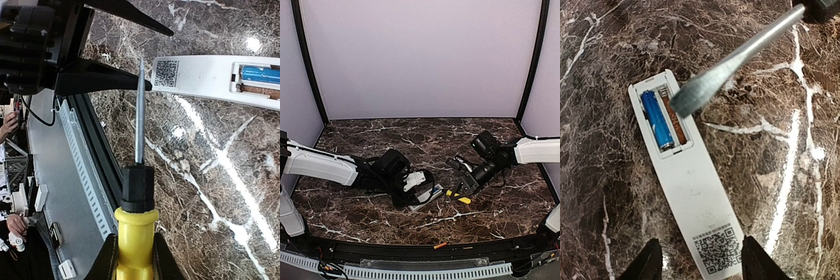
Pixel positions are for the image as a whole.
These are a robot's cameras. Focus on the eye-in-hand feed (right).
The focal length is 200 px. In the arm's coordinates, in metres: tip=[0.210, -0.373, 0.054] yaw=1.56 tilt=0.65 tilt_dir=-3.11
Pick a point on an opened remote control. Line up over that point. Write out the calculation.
Opened remote control: at (690, 192)
Going straight down, the gripper lands at: (703, 237)
Gap right in the image ≈ -0.006 m
Gap up in the image ≈ 0.028 m
Image right, in the arm's axes = (cos(yaw), sin(yaw)) = (cos(1.56), sin(1.56)) = (0.011, 1.000)
Image up, in the arm's axes = (-sin(yaw), cos(yaw)) = (-1.000, 0.011)
Move = gap right × image right + gap up × image up = -0.006 × (0.011, 1.000) + 0.028 × (-1.000, 0.011) = (-0.028, -0.006) m
New position = tip + move = (0.210, -0.373) + (-0.028, -0.006) = (0.182, -0.379) m
Length of the move = √((-0.028)² + (-0.006)²) = 0.029 m
Lined up before moving (within 0.02 m)? 0.029 ≥ 0.02, so no
